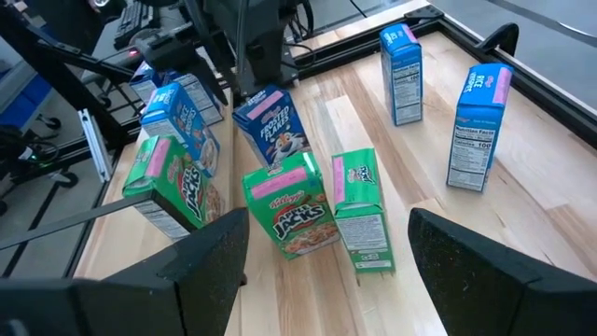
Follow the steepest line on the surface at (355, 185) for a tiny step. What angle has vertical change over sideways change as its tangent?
1 degree
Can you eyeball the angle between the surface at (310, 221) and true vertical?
0 degrees
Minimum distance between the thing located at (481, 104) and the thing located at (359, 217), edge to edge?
8.8 cm
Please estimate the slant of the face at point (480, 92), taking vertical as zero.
88 degrees
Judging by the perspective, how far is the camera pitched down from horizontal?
45 degrees
